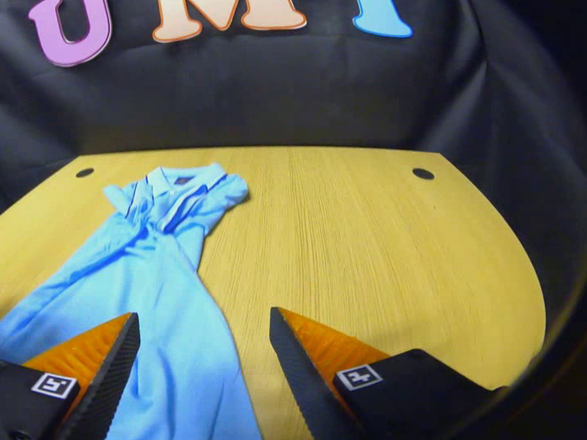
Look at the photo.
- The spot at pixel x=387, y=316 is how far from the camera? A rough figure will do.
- 257 millimetres
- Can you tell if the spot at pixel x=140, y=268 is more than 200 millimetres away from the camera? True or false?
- true
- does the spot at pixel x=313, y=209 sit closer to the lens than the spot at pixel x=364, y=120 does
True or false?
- true
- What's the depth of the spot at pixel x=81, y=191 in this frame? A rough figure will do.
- 411 millimetres
